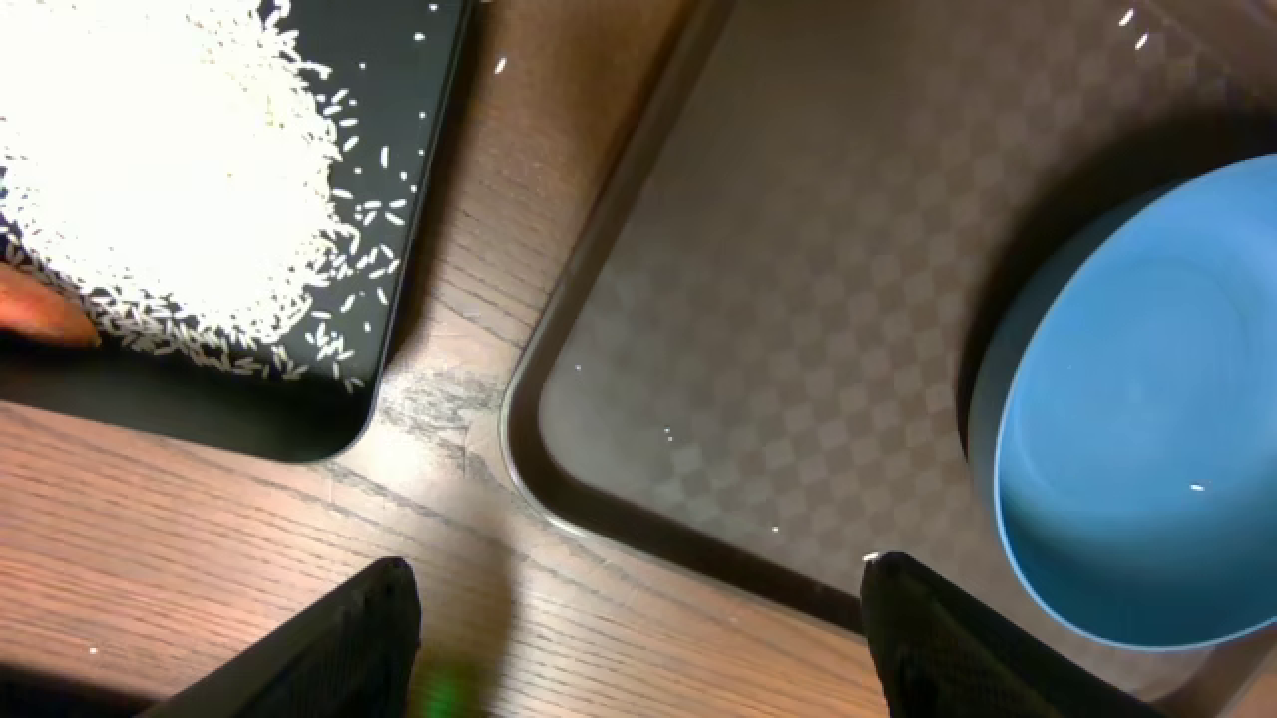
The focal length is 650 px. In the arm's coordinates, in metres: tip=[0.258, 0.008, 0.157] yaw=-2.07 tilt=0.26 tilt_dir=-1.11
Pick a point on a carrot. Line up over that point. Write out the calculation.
Carrot: at (42, 318)
Spot straight below the gripper: (577, 343)
Gap right in the image ≈ -0.180 m
Gap up in the image ≈ 0.015 m
Image right, in the arm's axes = (cos(yaw), sin(yaw)) = (cos(-2.07), sin(-2.07)) = (-0.479, -0.878)
Image up, in the arm's axes = (-sin(yaw), cos(yaw)) = (0.878, -0.479)
Move = gap right × image right + gap up × image up = -0.180 × (-0.479, -0.878) + 0.015 × (0.878, -0.479) = (0.099, 0.151) m
New position = tip + move = (0.258, 0.008) + (0.099, 0.151) = (0.357, 0.159) m
Distance to move = √(0.099² + 0.151²) = 0.181 m
Already lined up (within 0.02 m)? 0.181 ≥ 0.02, so no
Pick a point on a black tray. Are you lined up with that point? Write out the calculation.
Black tray: at (268, 417)
Spot straight below the gripper: (577, 343)
Gap right in the image ≈ -0.112 m
Gap up in the image ≈ -0.022 m
Image right, in the arm's axes = (cos(yaw), sin(yaw)) = (cos(-2.07), sin(-2.07)) = (-0.479, -0.878)
Image up, in the arm's axes = (-sin(yaw), cos(yaw)) = (0.878, -0.479)
Move = gap right × image right + gap up × image up = -0.112 × (-0.479, -0.878) + (-0.022) × (0.878, -0.479) = (0.034, 0.109) m
New position = tip + move = (0.258, 0.008) + (0.034, 0.109) = (0.292, 0.117) m
Distance to move = √(0.034² + 0.109²) = 0.114 m
Lined up (within 0.02 m)? 0.114 ≥ 0.02, so no
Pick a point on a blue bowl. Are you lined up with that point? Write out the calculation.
Blue bowl: at (1124, 447)
Spot straight below the gripper: (577, 343)
Gap right in the image ≈ 0.258 m
Gap up in the image ≈ -0.056 m
Image right, in the arm's axes = (cos(yaw), sin(yaw)) = (cos(-2.07), sin(-2.07)) = (-0.479, -0.878)
Image up, in the arm's axes = (-sin(yaw), cos(yaw)) = (0.878, -0.479)
Move = gap right × image right + gap up × image up = 0.258 × (-0.479, -0.878) + (-0.056) × (0.878, -0.479) = (-0.173, -0.200) m
New position = tip + move = (0.258, 0.008) + (-0.173, -0.200) = (0.085, -0.192) m
Distance to move = √((-0.173)² + (-0.200)²) = 0.264 m
Lined up (within 0.02 m)? 0.264 ≥ 0.02, so no
